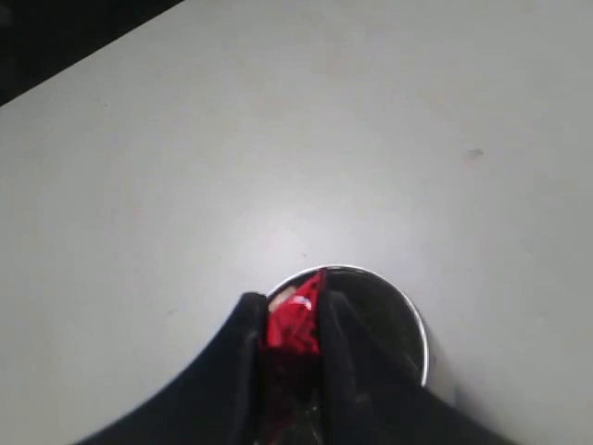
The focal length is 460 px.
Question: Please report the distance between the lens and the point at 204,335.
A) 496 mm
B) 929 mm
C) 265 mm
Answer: C

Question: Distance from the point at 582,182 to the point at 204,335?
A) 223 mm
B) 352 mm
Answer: A

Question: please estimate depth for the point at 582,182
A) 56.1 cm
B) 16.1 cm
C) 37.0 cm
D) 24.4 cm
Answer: D

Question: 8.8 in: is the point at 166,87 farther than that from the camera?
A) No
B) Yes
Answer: B

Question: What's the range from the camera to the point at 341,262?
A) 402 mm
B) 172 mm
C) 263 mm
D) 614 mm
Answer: C

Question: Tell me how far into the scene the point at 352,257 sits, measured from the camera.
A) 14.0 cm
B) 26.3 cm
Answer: B

